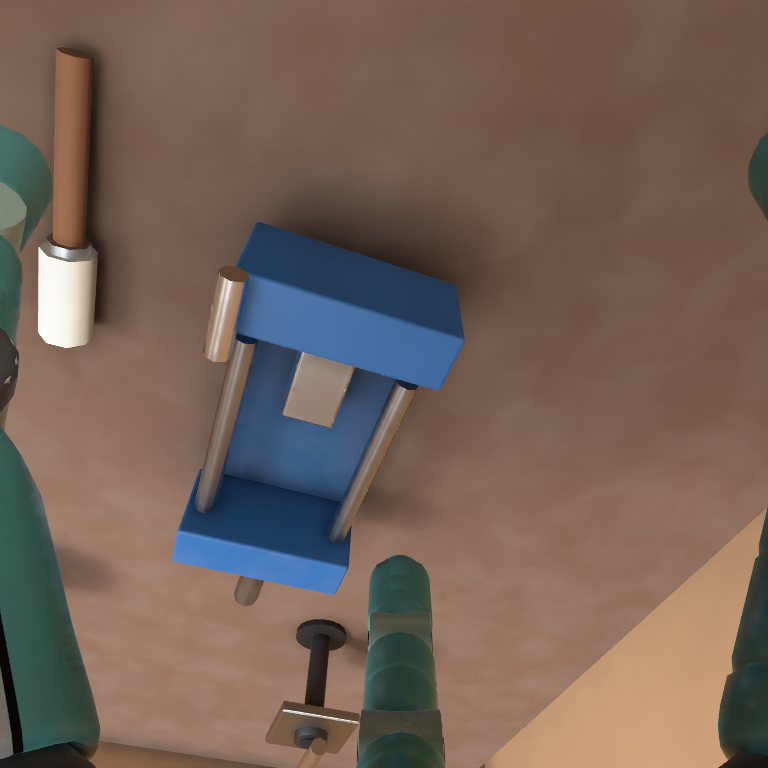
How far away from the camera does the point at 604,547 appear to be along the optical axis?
17.90 inches

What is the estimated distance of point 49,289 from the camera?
0.299 meters

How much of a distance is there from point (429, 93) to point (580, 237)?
0.103 meters

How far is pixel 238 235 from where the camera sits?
1.008 ft

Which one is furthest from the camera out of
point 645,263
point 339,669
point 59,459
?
point 339,669

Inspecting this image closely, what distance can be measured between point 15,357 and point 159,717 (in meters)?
0.692

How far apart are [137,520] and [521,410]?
28.6 centimetres

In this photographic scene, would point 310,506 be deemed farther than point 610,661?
No

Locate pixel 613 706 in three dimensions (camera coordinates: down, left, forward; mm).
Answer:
(314, -224, 593)

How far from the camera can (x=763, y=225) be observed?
0.983 ft

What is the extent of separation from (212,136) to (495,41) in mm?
130

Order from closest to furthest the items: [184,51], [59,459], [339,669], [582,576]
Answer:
[184,51] < [59,459] < [582,576] < [339,669]

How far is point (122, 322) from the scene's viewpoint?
0.340 meters

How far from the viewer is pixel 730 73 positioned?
0.259 meters

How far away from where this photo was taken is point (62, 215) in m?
0.284

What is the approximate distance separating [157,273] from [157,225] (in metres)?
0.027

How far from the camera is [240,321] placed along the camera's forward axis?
0.254 metres

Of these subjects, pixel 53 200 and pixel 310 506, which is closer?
pixel 53 200

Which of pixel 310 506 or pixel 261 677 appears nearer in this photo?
pixel 310 506

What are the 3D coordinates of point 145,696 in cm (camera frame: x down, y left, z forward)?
(31.3, 23.9, 61.0)

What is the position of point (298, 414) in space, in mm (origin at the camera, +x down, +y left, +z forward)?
(16, 44, 316)

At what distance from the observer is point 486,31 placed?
0.822ft

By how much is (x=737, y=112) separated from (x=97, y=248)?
310 mm
